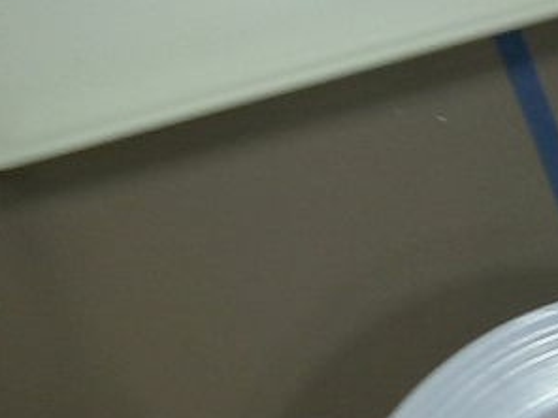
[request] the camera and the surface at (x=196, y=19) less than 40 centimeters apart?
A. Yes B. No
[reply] A. Yes
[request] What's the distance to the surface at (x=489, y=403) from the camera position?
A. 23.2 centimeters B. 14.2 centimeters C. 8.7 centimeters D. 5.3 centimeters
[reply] A. 23.2 centimeters
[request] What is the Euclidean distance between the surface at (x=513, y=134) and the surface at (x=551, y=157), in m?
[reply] 0.014 meters
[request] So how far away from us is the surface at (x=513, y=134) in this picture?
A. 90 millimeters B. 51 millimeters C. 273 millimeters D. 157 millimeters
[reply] C. 273 millimeters
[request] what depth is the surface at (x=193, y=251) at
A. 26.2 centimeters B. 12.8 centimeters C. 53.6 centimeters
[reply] A. 26.2 centimeters
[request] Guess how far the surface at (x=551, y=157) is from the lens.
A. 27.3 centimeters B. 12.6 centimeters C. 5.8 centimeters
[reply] A. 27.3 centimeters
